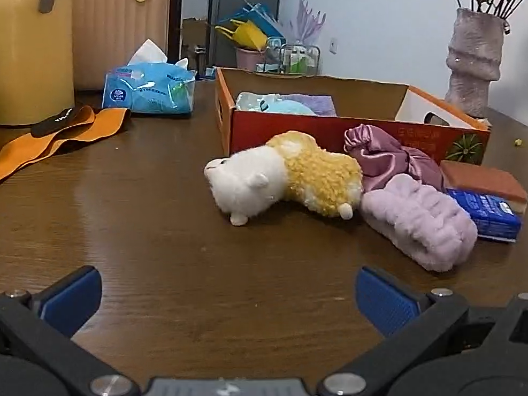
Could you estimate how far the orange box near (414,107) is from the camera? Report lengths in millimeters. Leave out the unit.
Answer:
599
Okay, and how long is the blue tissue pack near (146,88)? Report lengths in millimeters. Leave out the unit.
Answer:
131
